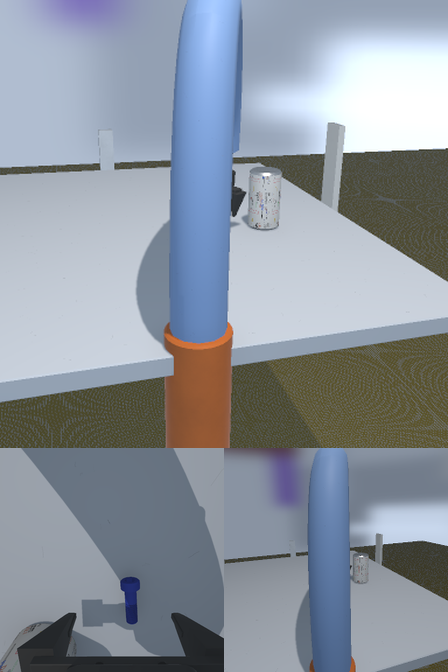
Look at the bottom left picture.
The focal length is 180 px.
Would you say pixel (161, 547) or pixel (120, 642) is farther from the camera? pixel (120, 642)
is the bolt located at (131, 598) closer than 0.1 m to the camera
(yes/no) No
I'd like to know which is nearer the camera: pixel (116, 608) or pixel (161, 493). pixel (161, 493)
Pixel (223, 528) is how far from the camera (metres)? 0.166
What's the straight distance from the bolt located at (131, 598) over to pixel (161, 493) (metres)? 0.099
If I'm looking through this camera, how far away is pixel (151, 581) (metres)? 0.179
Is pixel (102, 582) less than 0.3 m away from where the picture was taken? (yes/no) Yes
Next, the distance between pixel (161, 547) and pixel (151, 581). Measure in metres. 0.036
